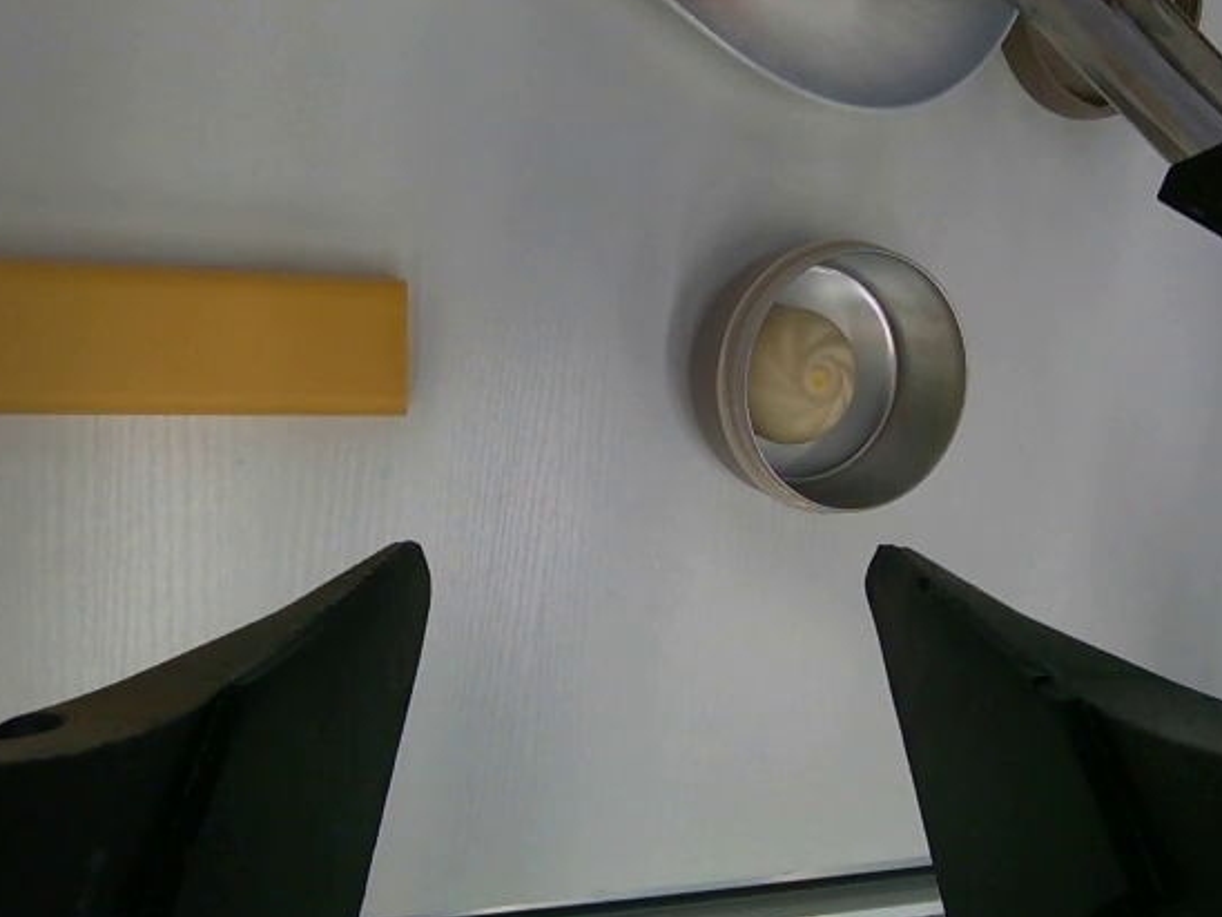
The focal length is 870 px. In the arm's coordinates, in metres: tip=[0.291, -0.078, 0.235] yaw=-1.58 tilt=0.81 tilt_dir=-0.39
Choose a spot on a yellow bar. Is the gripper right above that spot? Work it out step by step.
Yellow bar: pixel (50, 338)
Spot straight below the gripper: (463, 430)
Gap right in the picture ≈ -0.136 m
Gap up in the picture ≈ 0.037 m
Picture right, in the arm's axes = (cos(yaw), sin(yaw)) = (cos(-1.58), sin(-1.58)) = (-0.009, -1.000)
Picture up, in the arm's axes = (-sin(yaw), cos(yaw)) = (1.000, -0.009)
Move = gap right × picture right + gap up × picture up = -0.136 × (-0.009, -1.000) + 0.037 × (1.000, -0.009) = (0.038, 0.136) m
Goal = tip + move = (0.291, -0.078) + (0.038, 0.136) = (0.329, 0.058) m
Distance to move = √(0.038² + 0.136²) = 0.141 m
Lined up (within 0.02 m)? 0.141 ≥ 0.02, so no
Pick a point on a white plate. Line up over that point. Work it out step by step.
White plate: pixel (877, 43)
Spot straight below the gripper: (463, 430)
Gap right in the picture ≈ 0.180 m
Gap up in the picture ≈ 0.169 m
Picture right, in the arm's axes = (cos(yaw), sin(yaw)) = (cos(-1.58), sin(-1.58)) = (-0.009, -1.000)
Picture up, in the arm's axes = (-sin(yaw), cos(yaw)) = (1.000, -0.009)
Move = gap right × picture right + gap up × picture up = 0.180 × (-0.009, -1.000) + 0.169 × (1.000, -0.009) = (0.167, -0.182) m
Goal = tip + move = (0.291, -0.078) + (0.167, -0.182) = (0.458, -0.260) m
Distance to move = √(0.167² + (-0.182)²) = 0.247 m
Lined up to begin with (within 0.02 m)? 0.247 ≥ 0.02, so no
